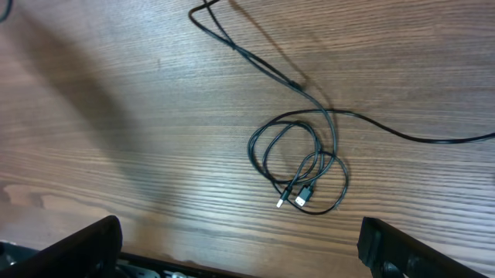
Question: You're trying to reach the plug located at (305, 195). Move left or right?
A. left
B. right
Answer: B. right

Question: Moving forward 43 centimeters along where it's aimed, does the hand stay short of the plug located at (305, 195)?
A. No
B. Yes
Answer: A. No

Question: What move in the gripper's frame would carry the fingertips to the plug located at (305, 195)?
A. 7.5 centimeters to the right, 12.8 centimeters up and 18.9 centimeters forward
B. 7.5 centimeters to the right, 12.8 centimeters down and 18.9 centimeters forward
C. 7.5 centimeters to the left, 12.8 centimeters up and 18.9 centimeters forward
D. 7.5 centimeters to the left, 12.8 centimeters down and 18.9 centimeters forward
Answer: B. 7.5 centimeters to the right, 12.8 centimeters down and 18.9 centimeters forward

